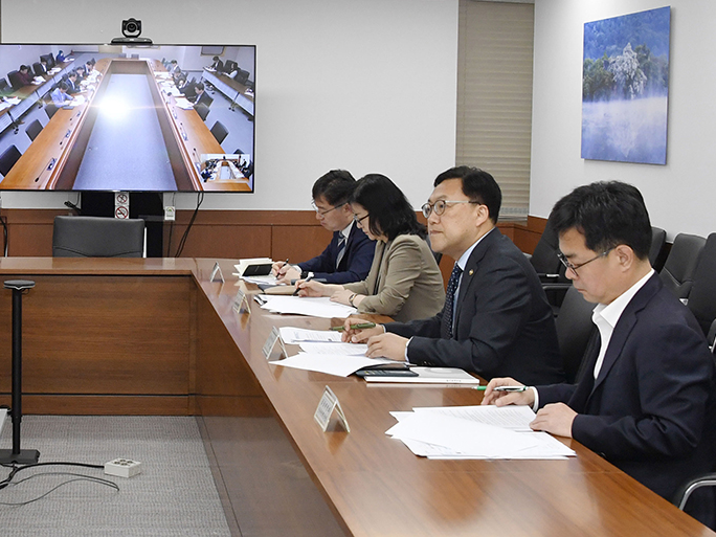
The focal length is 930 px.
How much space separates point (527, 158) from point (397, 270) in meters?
3.76

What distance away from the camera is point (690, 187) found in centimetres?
503

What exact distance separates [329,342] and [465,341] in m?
0.52

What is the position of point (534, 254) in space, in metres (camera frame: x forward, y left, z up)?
(6.09, -1.16, 0.09)

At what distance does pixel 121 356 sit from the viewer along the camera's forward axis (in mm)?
4673

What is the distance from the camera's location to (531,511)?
1.52 m

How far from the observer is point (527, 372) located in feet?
9.16

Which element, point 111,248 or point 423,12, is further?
point 423,12

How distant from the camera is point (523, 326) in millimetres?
2760

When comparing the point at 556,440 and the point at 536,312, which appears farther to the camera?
the point at 536,312

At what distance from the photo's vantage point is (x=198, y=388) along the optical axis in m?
4.52

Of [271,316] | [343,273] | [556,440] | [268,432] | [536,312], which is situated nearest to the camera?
[556,440]

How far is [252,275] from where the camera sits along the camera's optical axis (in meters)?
4.71

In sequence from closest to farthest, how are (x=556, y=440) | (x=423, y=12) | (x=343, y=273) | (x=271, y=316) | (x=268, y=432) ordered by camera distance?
1. (x=556, y=440)
2. (x=268, y=432)
3. (x=271, y=316)
4. (x=343, y=273)
5. (x=423, y=12)

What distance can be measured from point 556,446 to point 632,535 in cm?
47

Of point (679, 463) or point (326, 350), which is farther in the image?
point (326, 350)

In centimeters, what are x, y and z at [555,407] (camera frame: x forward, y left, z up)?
(201, -43, -30)

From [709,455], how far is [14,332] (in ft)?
9.88

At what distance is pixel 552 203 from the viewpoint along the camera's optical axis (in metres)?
6.67

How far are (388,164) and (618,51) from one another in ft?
6.57

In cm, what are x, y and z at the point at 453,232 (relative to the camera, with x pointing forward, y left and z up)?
(287, -30, 11)

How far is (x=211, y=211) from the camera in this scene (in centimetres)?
680

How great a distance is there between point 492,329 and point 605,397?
0.62 meters
